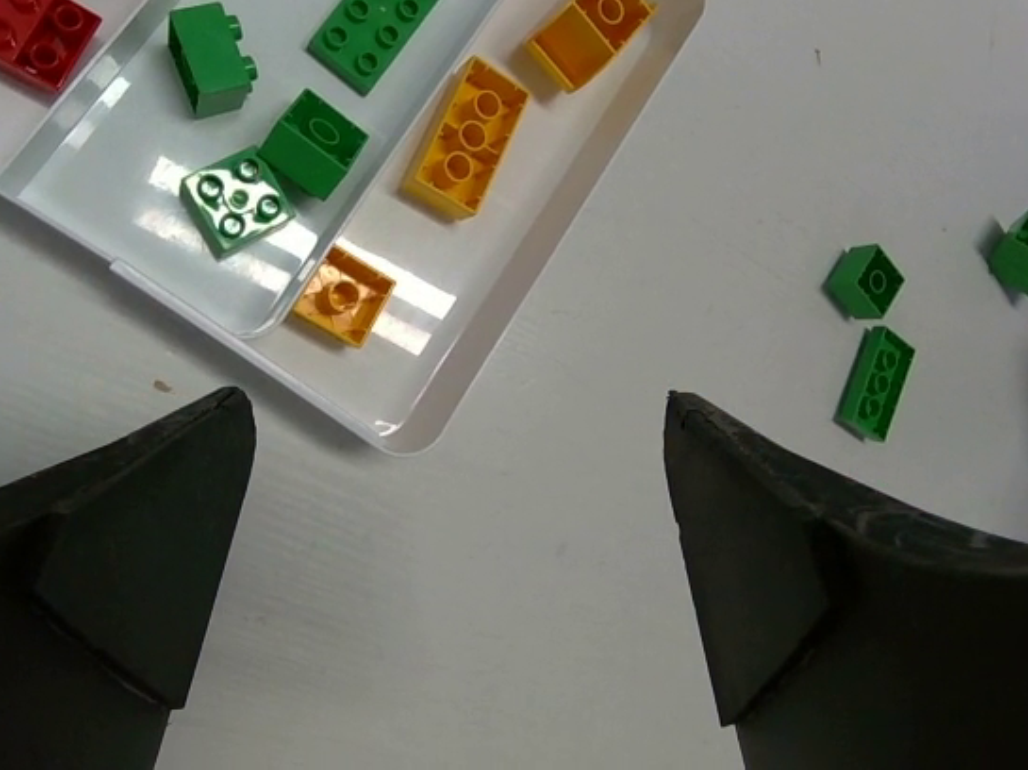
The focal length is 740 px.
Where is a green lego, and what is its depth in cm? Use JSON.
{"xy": [368, 29], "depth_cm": 31.6}
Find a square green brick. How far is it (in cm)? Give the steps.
Location: (866, 280)
Endpoints: (840, 309), (890, 259)
Apparent size = sqrt((890 - 840)^2 + (309 - 259)^2) = 71 px
Actual size ≈ 4.1 cm
Depth = focal length * actual size / apparent size = 740 * 4.1 / 71 = 42.7 cm
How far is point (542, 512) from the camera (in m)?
0.360
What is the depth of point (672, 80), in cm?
39.8
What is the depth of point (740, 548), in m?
0.104
